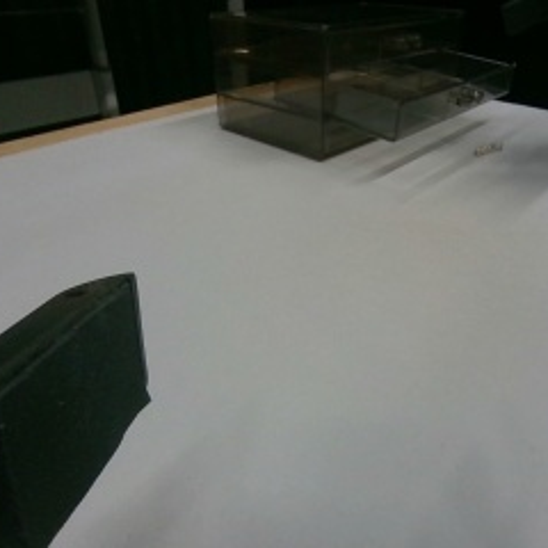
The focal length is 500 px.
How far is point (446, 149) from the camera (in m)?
0.46
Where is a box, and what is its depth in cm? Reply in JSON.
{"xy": [348, 78], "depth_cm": 40.5}
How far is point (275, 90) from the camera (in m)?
0.42
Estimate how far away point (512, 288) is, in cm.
27.4
